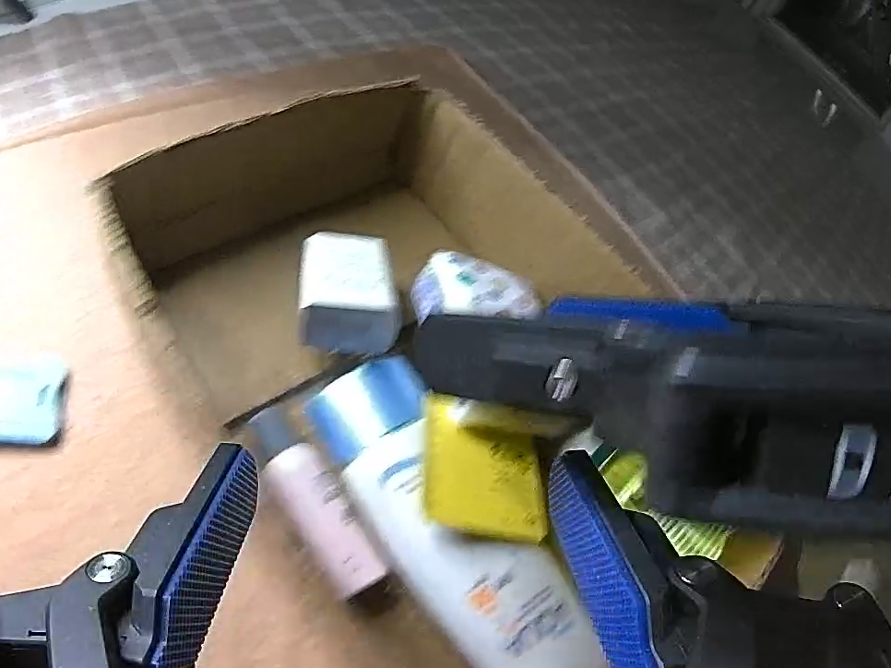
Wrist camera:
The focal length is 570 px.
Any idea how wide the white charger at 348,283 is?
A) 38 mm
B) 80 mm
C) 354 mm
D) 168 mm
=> A)
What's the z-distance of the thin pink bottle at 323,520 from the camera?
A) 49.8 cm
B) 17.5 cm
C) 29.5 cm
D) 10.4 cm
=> B)
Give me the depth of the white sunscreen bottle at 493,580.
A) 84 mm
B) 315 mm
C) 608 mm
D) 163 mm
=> D)
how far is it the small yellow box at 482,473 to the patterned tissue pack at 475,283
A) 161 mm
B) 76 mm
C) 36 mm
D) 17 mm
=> B)
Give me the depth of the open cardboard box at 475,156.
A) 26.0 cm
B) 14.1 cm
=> A)
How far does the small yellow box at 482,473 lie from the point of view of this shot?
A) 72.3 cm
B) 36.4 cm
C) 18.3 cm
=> C)
